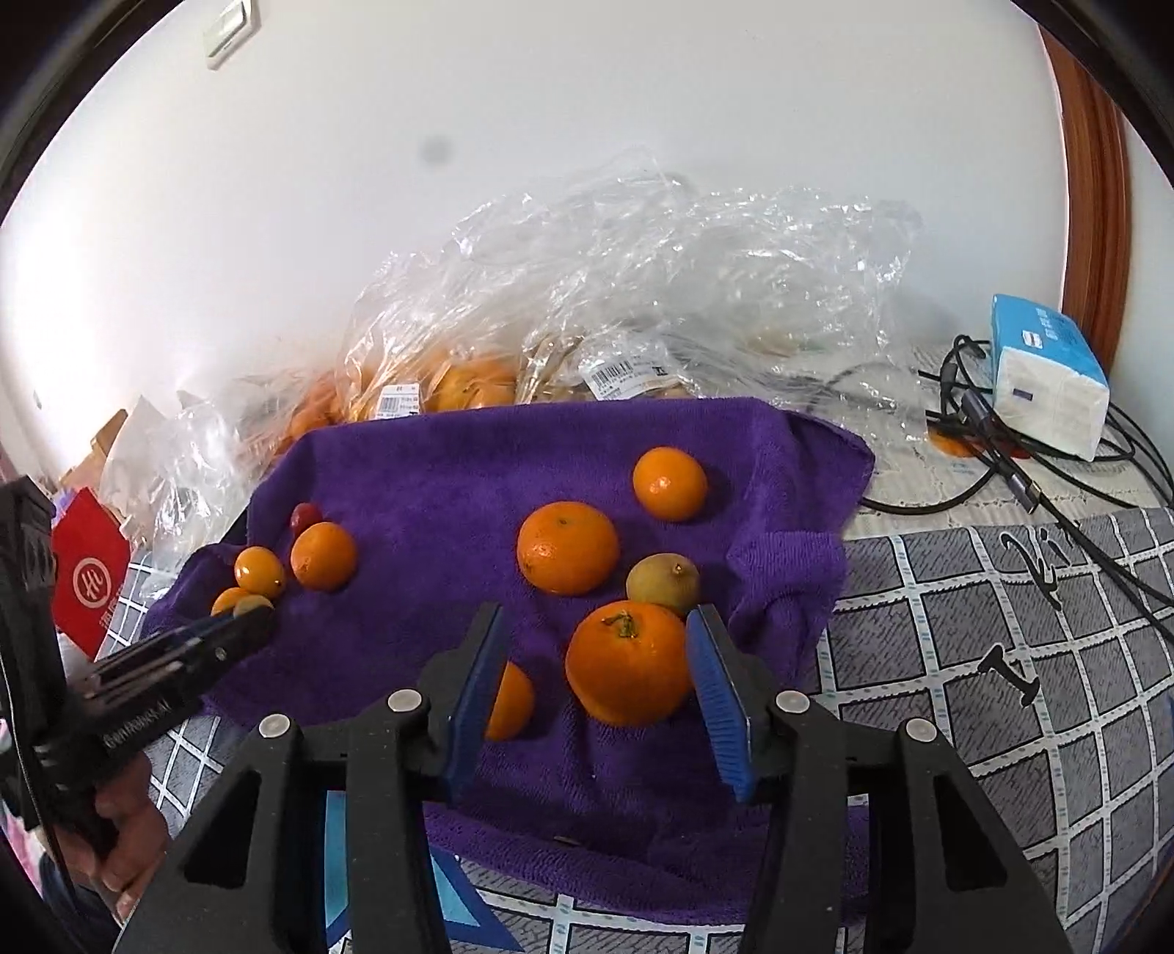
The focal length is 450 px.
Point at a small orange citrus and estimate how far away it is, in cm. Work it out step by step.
Pixel: (569, 548)
Opposite edges: (516, 548), (619, 548)
Span in pixels = 619 - 516 = 103 px
Real span ≈ 4.1 cm
Distance = focal length * real span / span in pixels = 450 * 4.1 / 103 = 17.9 cm
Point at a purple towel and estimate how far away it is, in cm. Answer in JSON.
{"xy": [434, 498], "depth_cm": 25.6}
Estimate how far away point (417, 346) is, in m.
0.332
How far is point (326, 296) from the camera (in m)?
0.376
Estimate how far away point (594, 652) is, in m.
0.131
